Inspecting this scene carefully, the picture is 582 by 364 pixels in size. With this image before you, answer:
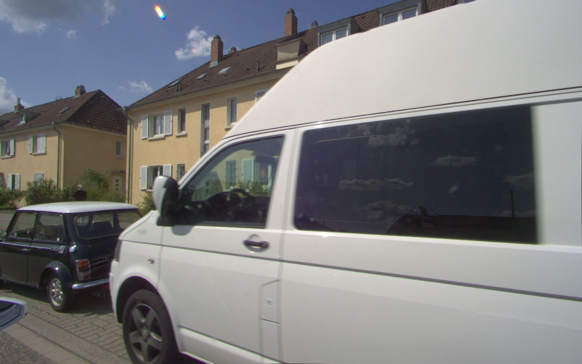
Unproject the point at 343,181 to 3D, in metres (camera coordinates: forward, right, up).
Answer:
(1.74, 0.30, 0.03)

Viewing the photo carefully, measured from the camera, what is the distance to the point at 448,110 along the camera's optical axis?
1475 mm

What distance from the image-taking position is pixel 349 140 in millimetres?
1685

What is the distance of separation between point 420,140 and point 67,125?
2678 cm

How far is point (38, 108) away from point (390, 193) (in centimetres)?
4017

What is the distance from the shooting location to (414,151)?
1.59m

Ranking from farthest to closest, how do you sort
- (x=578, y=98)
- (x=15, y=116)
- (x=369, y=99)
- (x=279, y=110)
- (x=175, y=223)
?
1. (x=15, y=116)
2. (x=175, y=223)
3. (x=279, y=110)
4. (x=369, y=99)
5. (x=578, y=98)

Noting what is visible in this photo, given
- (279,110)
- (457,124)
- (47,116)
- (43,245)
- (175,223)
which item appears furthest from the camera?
(47,116)

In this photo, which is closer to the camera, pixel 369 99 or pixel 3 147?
pixel 369 99

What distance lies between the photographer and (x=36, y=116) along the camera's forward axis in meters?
26.8

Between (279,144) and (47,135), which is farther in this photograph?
(47,135)

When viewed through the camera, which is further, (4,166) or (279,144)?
(4,166)

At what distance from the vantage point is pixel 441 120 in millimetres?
1479

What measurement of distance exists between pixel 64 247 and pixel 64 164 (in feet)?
74.0

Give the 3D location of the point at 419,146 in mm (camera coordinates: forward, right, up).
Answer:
(1570, 674, 209)

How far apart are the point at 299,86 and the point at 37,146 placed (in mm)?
29896

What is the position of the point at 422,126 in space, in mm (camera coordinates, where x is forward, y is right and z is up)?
(1474, 651, 291)

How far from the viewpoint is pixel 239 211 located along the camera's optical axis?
2268 mm

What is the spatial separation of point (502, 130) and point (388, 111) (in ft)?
1.64

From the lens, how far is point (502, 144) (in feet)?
4.32

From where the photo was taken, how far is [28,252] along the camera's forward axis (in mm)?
3948

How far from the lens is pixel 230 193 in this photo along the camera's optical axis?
2.42 meters

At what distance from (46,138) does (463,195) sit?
29.3m
